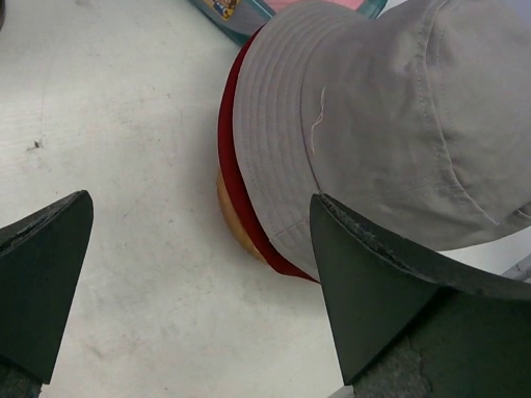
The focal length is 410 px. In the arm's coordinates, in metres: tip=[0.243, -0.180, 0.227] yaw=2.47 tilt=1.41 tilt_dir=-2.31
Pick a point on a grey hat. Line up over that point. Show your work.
Grey hat: at (405, 107)
Where the gripper would land: (107, 294)
Gap right in the image ~ 0.114 m
Gap up in the image ~ 0.073 m
Image right, in the arm's axes = (cos(yaw), sin(yaw)) = (cos(2.47), sin(2.47)) = (-0.783, 0.622)
Image up, in the arm's axes = (-sin(yaw), cos(yaw)) = (-0.622, -0.783)
Move = gap right * image right + gap up * image up = 0.114 * (-0.783, 0.622) + 0.073 * (-0.622, -0.783) = (-0.135, 0.014) m
Target = tip + move = (0.243, -0.180) + (-0.135, 0.014) = (0.108, -0.166) m
Length of the move = sqrt((-0.135)**2 + 0.014**2) = 0.136 m
Lined up before the move (within 0.02 m)? 0.136 >= 0.02, so no
